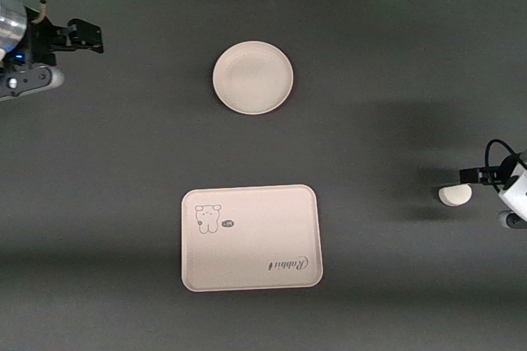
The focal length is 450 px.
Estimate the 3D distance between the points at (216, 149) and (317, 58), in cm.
34.5
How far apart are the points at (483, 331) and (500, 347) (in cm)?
3.8
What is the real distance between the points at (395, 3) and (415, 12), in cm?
5.5
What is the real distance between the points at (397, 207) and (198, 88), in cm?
54.4
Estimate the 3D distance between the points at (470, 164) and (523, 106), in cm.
20.4
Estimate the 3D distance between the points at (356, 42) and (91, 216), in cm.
77.4
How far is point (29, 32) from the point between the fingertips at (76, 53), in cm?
16.3
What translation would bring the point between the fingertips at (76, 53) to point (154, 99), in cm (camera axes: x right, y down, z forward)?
6.1, 6.8, 37.7
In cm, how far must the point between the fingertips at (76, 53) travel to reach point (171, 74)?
41.6
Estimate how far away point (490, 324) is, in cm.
92.7
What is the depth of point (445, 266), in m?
0.968
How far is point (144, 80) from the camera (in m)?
1.156
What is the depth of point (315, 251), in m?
0.989
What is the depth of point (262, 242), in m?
1.002
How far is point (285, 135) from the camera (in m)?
1.086
